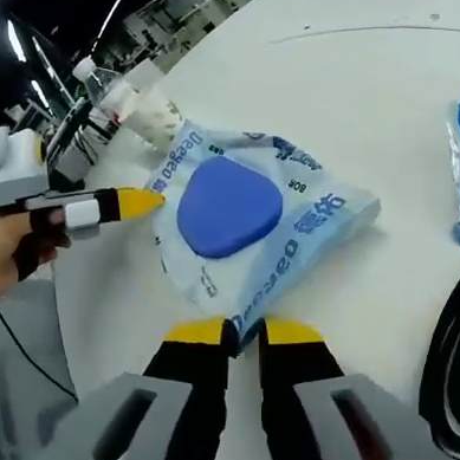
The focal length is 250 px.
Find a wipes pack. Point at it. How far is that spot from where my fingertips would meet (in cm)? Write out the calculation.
Where the fingertips would meet: pixel (259, 308), depth ≈ 12.8 cm
Wipes pack: pixel (324, 212), depth ≈ 11.9 cm
Ahead = object depth - fingertip depth = 11.9 - 12.8 = -0.9 cm
Right of the fingertips ≈ 3.1 cm
Down from the fingertips ≈ -5.3 cm
Total distance = sqrt(ahead^2 + right^2 + down^2) = sqrt((-0.9)^2 + 3.1^2 + (-5.3)^2) = 6.2 cm
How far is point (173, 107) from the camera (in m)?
0.278
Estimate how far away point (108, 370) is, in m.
0.181
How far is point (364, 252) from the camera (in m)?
0.118
